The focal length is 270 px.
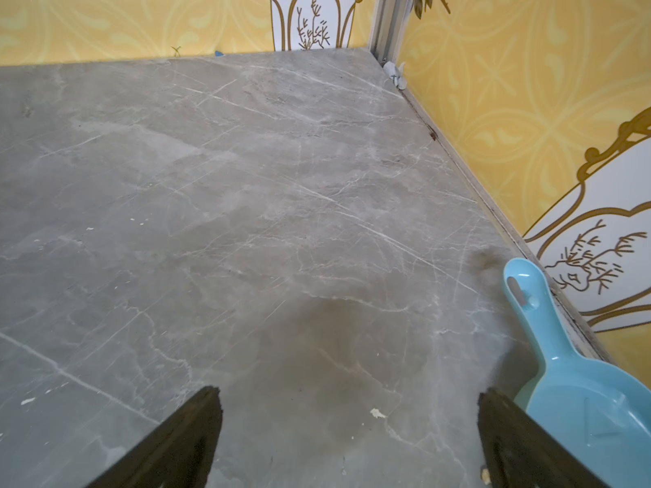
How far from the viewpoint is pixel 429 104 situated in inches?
15.94

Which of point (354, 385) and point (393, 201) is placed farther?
point (393, 201)

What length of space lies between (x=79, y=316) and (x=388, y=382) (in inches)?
8.70

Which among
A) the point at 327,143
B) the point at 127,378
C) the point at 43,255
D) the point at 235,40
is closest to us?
the point at 127,378

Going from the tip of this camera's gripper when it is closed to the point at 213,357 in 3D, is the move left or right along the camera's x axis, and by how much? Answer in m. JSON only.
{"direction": "left", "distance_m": 0.083}

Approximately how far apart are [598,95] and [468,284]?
0.192 metres

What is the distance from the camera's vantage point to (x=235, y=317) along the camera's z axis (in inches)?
8.29

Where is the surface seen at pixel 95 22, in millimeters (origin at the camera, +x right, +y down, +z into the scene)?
(-272, -244, 342)

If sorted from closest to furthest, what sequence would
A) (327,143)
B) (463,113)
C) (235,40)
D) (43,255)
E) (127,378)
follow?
1. (127,378)
2. (43,255)
3. (327,143)
4. (463,113)
5. (235,40)

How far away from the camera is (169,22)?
0.364m

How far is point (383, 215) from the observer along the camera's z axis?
0.901ft

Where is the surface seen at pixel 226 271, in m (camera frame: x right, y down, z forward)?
(-0.079, 0.021, 0.228)

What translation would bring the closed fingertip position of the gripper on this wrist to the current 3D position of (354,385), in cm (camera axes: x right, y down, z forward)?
(1.5, 4.3, 10.0)

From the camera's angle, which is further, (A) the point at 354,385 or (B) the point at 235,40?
(B) the point at 235,40

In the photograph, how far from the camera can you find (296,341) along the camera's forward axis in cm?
20.6

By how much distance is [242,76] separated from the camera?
1.207 ft

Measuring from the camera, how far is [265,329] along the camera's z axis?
208mm

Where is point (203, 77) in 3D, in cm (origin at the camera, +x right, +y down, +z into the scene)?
(-15.3, -19.6, 35.6)

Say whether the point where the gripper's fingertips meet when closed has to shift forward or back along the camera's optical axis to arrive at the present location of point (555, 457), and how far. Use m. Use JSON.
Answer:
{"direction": "back", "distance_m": 0.033}

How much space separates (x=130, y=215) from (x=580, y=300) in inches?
17.32

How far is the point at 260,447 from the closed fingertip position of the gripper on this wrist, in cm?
11.2

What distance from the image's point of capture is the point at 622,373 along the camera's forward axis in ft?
0.626

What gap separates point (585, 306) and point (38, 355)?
459 millimetres

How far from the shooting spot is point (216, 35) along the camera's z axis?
39.0cm

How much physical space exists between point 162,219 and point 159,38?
0.275m

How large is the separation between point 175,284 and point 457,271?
0.793 ft

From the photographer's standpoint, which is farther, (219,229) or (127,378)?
(219,229)
